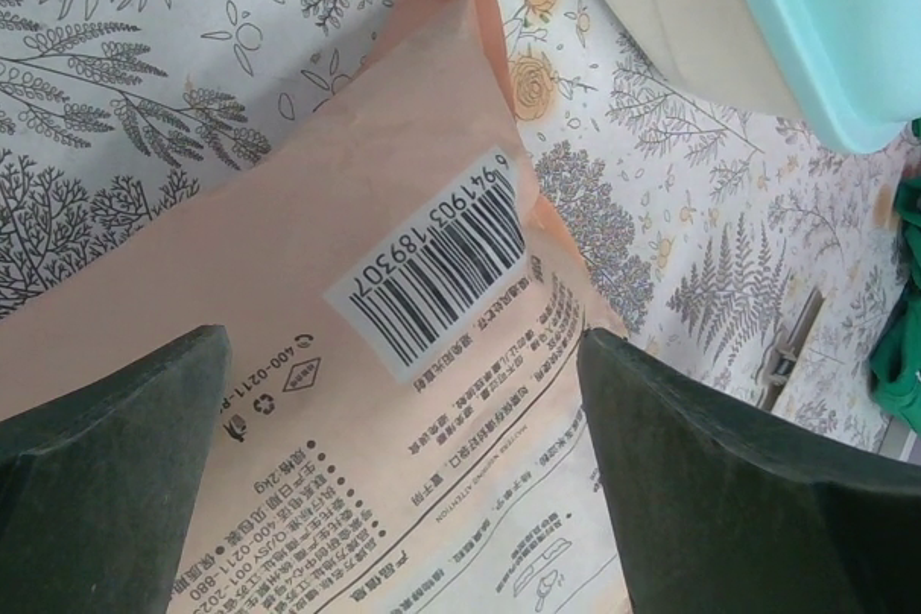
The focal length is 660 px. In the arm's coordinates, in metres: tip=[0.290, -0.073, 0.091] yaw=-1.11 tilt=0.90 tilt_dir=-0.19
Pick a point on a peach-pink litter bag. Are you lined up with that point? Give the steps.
Peach-pink litter bag: pixel (376, 257)
Going straight down, the gripper lands at: (349, 315)
Error right in the picture ≈ 0.012 m
Error up in the picture ≈ 0.012 m
Picture right, in the arm's axes = (cos(yaw), sin(yaw)) = (cos(-1.11), sin(-1.11)) = (0.445, -0.896)
Picture up, in the arm's axes = (-sin(yaw), cos(yaw)) = (0.896, 0.445)
Move = error right × picture right + error up × picture up = 0.012 × (0.445, -0.896) + 0.012 × (0.896, 0.445) = (0.016, -0.005) m
Goal = tip + move = (0.290, -0.073) + (0.016, -0.005) = (0.306, -0.078) m
Length of the move = √(0.016² + (-0.005)²) = 0.017 m
Lined up (within 0.02 m)? 0.017 < 0.02, so yes
